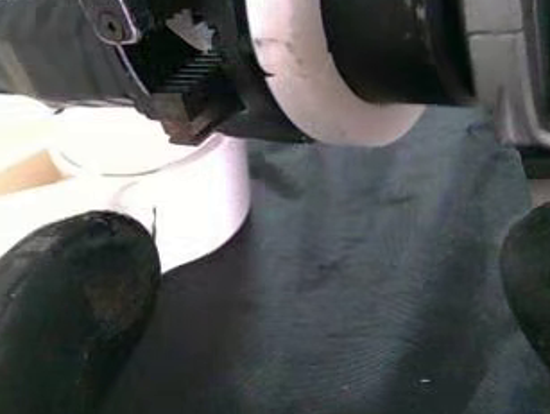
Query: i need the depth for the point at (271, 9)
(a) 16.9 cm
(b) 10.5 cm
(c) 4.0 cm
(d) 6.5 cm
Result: (b) 10.5 cm
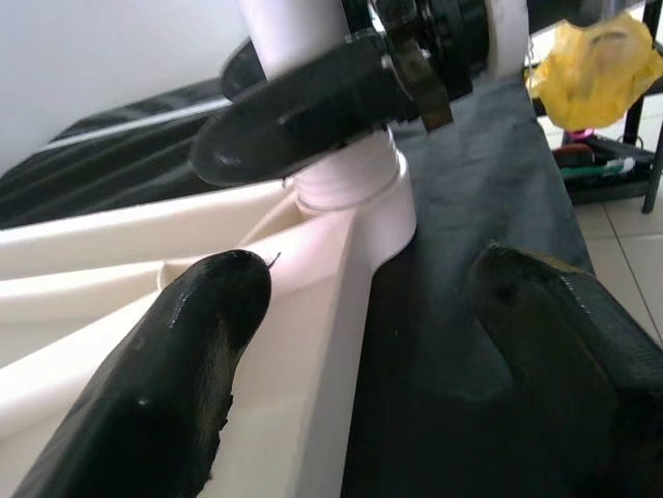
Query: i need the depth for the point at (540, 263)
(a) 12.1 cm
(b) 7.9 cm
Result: (b) 7.9 cm
